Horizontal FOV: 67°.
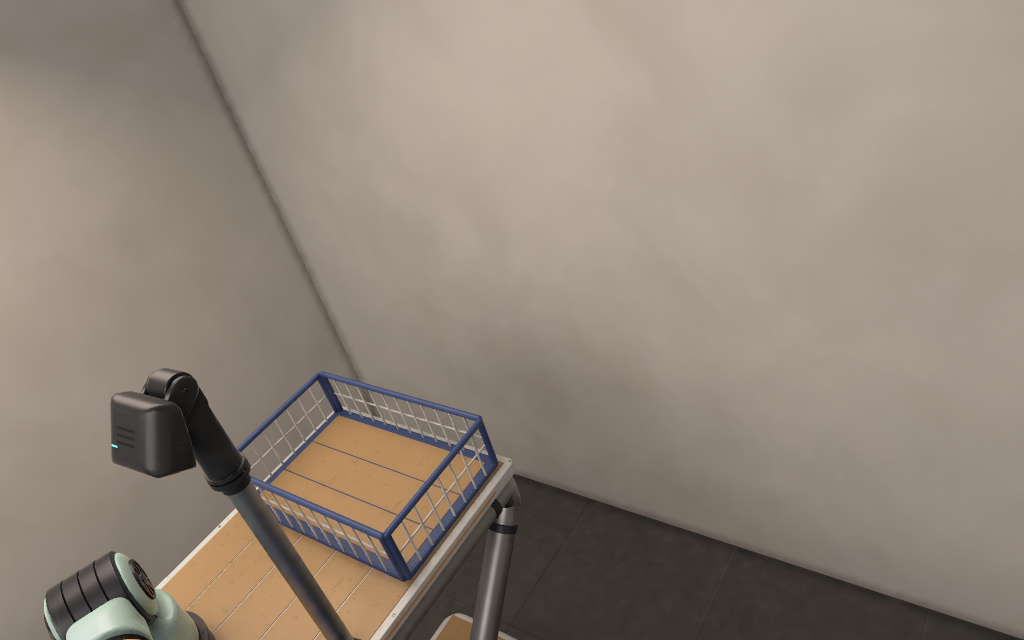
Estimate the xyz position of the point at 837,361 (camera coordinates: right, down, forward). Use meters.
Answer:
(0.702, 0.090, 1.664)

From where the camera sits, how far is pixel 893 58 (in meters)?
1.239

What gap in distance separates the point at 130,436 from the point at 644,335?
1.348 m

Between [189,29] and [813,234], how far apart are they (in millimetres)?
1766

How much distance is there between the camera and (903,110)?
1.279 meters

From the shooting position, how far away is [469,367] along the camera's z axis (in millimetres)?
2465

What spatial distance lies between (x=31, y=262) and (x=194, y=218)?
46.1cm

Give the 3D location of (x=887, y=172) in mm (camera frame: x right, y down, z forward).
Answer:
(660, -259, 1356)

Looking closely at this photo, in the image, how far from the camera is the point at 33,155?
1900mm

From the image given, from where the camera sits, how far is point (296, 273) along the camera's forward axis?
261.1cm

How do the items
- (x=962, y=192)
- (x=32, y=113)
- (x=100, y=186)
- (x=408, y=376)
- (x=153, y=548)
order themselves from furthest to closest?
(x=408, y=376) > (x=153, y=548) > (x=100, y=186) > (x=32, y=113) > (x=962, y=192)

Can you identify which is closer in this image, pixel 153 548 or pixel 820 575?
pixel 820 575

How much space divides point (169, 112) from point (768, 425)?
5.972 feet

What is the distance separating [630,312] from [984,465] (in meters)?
0.825

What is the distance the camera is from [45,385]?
6.581 feet

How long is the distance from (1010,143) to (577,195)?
84.7 centimetres

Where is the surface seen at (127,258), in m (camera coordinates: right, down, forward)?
(-1.062, -0.170, 2.131)

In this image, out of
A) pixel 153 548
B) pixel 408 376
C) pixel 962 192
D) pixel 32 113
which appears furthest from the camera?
pixel 408 376

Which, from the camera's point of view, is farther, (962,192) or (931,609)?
(931,609)

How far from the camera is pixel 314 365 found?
273.8 centimetres

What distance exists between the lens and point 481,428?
1348 mm

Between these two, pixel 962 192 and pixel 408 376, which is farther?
pixel 408 376

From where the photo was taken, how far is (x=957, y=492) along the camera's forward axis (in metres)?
1.704
